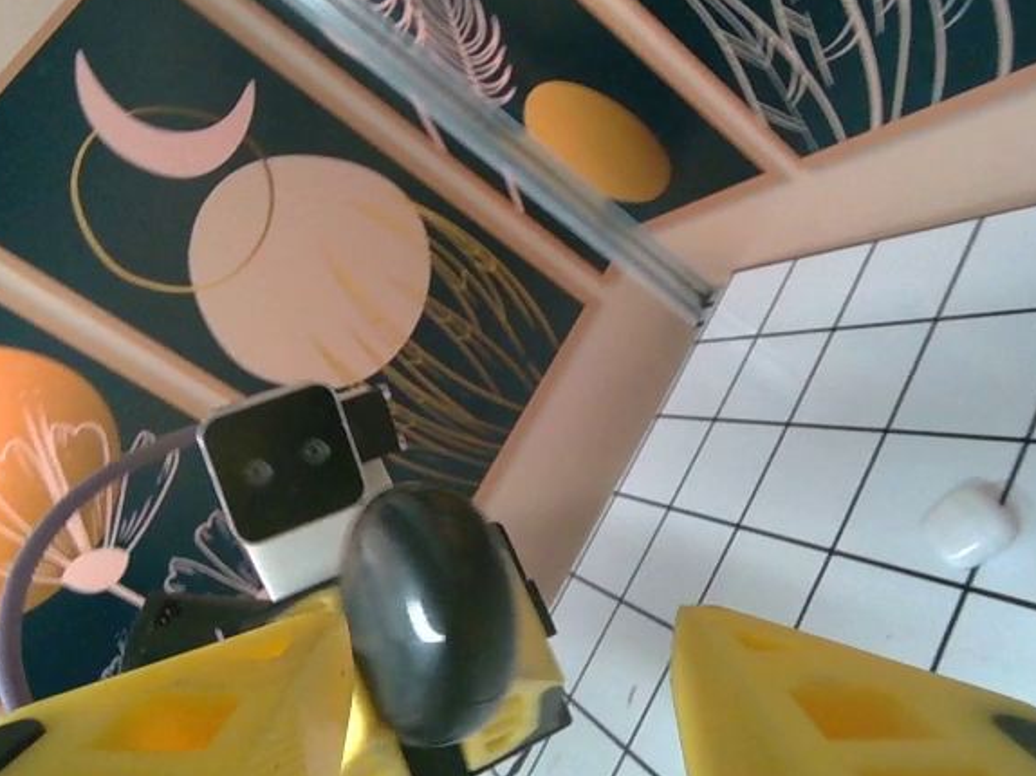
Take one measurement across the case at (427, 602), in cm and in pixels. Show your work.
Actual size: about 4.7 cm
Edges: (396, 486), (464, 739)
Size in the image = sqrt((464 - 396)^2 + (739 - 486)^2) = 262 px
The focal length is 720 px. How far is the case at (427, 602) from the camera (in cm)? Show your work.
Distance from the camera = focal length * actual size / size in the image = 720 * 4.7 / 262 = 12.9 cm
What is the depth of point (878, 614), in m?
0.447
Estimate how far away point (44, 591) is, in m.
0.665
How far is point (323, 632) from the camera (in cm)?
8.2
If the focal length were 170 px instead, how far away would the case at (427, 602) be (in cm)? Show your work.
Distance from the camera = focal length * actual size / size in the image = 170 * 4.7 / 262 = 3.0 cm
